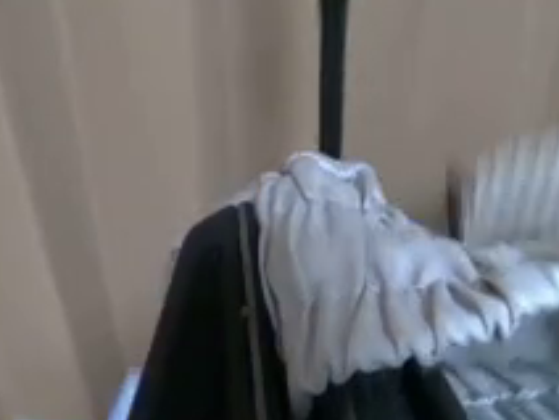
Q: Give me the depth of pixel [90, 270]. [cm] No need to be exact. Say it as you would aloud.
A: one hundred six centimetres
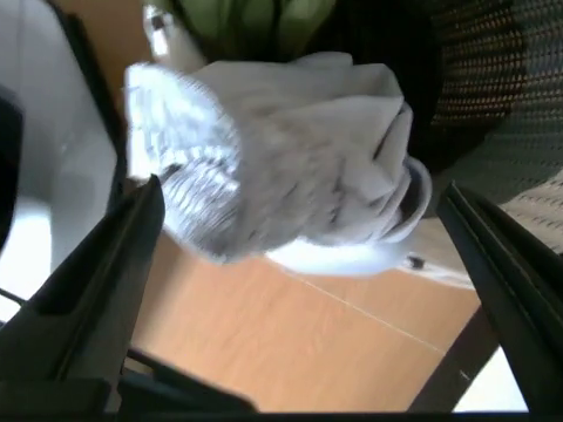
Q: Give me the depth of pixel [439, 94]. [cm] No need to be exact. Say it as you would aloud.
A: fifty-nine centimetres
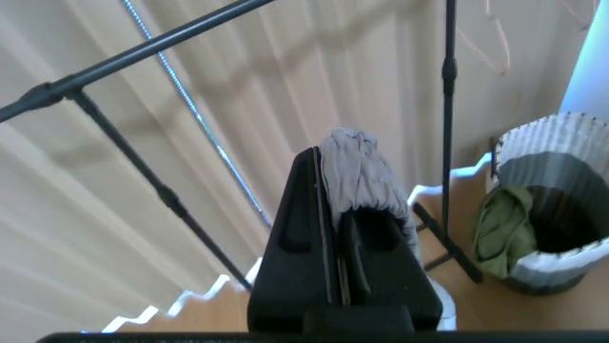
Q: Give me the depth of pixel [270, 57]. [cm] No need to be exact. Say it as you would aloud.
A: eighty-five centimetres
